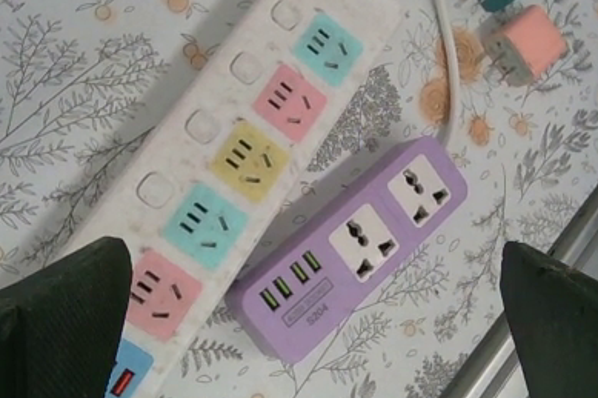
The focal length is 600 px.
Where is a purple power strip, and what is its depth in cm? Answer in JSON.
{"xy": [308, 286], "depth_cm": 32.7}
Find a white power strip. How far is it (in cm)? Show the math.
Pixel: (199, 194)
Opposite edges: (143, 148), (264, 228)
Size in pixels = √((264 - 143)² + (228 - 148)²) = 145 px
Physical size ≈ 7.6 cm
Depth = focal length · physical size / size in pixels = 600 · 7.6 / 145 = 31.4 cm
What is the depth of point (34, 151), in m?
0.311
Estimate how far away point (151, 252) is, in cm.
29.7
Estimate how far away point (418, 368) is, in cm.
38.0
